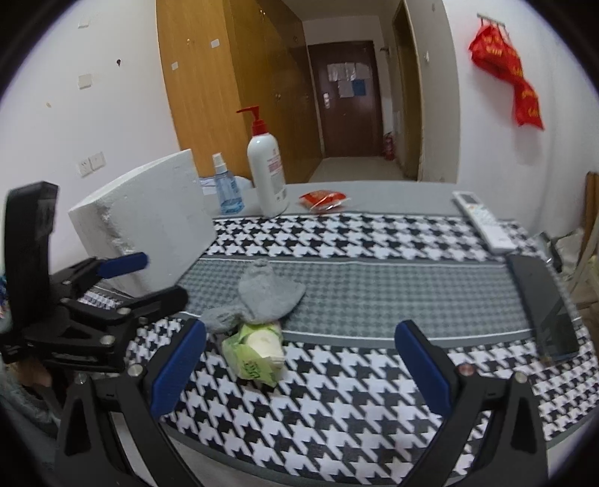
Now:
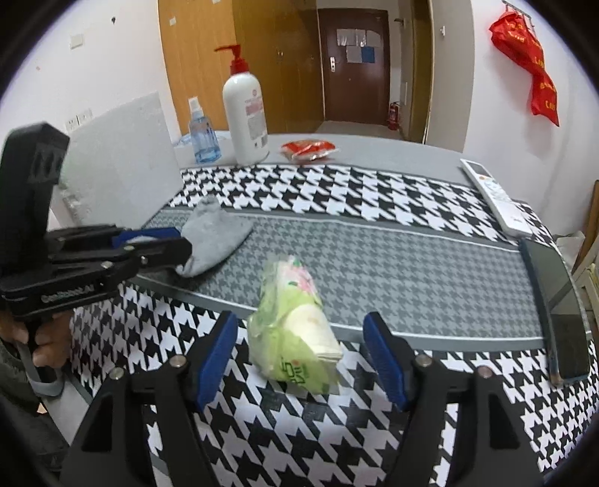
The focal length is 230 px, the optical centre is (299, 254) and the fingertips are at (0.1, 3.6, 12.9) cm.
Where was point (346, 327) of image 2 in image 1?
[374, 339]
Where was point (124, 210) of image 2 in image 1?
[169, 257]
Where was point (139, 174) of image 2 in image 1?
[178, 224]
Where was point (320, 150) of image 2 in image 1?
[334, 200]
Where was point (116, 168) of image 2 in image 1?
[161, 221]
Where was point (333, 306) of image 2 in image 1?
[363, 325]
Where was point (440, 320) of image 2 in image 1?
[442, 327]
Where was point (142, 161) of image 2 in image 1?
[182, 215]
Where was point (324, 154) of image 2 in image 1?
[338, 204]
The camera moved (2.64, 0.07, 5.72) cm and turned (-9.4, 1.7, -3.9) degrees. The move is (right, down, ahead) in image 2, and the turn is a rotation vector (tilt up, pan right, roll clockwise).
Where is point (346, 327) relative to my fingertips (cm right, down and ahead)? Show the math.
Match in image 1: (374, 339)
Lens distortion: too large to triangulate
Depth: about 14.0 cm
Right of the camera: about 3.0 cm
Down from the camera: about 4.7 cm
Offset = (right, down, depth) - fingertips = (3.0, 4.7, 14.0) - (0.1, 3.6, 12.9) = (2.9, 1.1, 1.1) cm
Between the fingers? maybe
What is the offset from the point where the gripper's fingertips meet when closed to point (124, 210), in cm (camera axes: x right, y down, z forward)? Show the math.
Match in image 1: (169, 257)
Lens distortion: too large to triangulate
Depth: about 21.4 cm
Right of the camera: about -21.1 cm
Down from the camera: about -5.4 cm
Offset = (right, down, depth) - fingertips = (-21.1, -5.4, 21.4) - (0.1, 3.6, 12.9) = (-21.2, -9.0, 8.5) cm
Between the fingers? no
